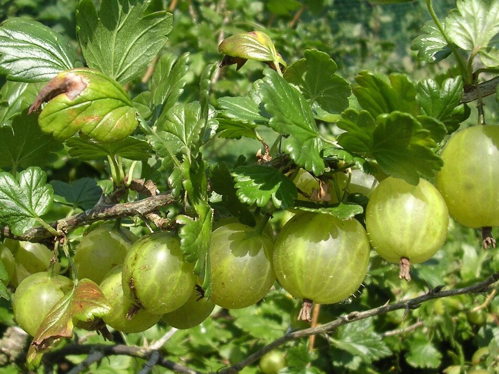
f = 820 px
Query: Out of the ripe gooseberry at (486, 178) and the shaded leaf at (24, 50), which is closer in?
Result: The ripe gooseberry
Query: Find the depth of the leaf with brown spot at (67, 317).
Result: 19.3 centimetres
